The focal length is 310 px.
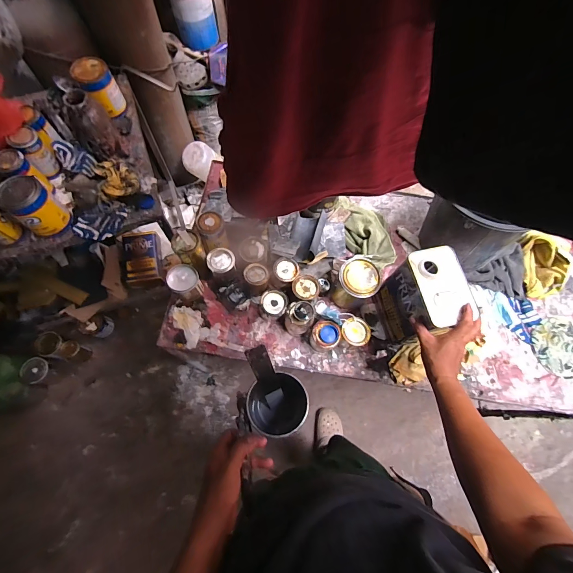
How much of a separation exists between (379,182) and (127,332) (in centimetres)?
152.5

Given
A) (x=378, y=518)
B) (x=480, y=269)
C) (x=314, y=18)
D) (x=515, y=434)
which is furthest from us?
(x=515, y=434)

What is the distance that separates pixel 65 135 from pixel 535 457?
2.273m

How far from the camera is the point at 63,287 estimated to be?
51.94 inches

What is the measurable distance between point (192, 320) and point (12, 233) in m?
0.546

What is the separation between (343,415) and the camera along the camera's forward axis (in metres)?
1.392

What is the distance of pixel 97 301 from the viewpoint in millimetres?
1378

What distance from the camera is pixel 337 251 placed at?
866 millimetres

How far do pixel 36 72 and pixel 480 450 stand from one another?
1713 mm

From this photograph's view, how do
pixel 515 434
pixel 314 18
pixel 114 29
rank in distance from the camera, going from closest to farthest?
pixel 314 18 → pixel 114 29 → pixel 515 434

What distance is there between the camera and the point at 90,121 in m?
0.849

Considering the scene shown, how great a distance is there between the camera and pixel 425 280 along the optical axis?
0.624 m

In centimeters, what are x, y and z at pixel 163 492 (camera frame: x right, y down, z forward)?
(-52.4, 87.8, 130.4)

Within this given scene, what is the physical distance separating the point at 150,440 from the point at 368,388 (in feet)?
3.454

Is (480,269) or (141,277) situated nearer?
(480,269)

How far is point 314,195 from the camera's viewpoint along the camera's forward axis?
36.8cm

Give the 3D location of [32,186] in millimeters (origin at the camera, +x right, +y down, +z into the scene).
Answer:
(-649, -255, 782)

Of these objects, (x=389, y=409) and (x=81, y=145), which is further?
(x=389, y=409)

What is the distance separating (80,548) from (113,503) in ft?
0.550

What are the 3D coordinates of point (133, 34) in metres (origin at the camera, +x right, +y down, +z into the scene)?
(-0.556, -0.912, 1.109)

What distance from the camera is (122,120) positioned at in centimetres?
98.6

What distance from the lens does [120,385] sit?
4.703 feet
